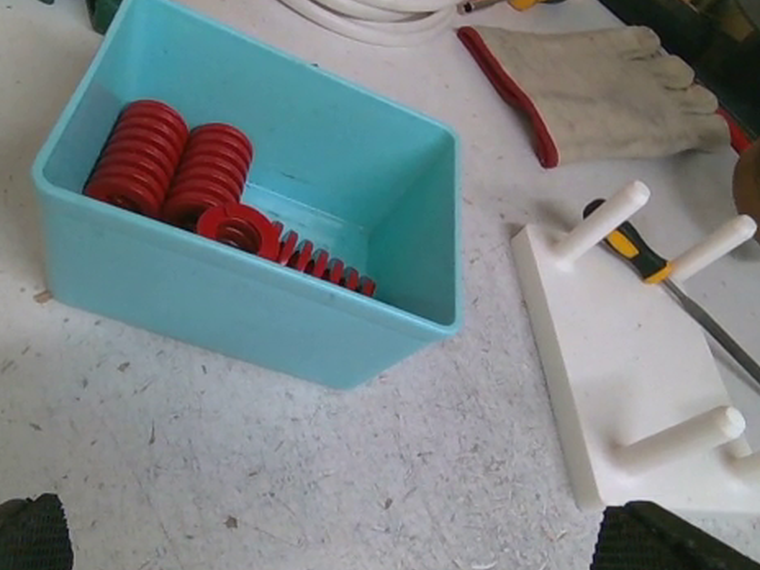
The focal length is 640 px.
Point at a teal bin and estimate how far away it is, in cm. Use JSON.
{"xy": [354, 171], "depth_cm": 29.2}
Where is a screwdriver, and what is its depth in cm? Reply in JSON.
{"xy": [639, 256], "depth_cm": 37.4}
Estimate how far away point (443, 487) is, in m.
0.269
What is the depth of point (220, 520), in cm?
22.4
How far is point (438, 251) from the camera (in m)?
0.247
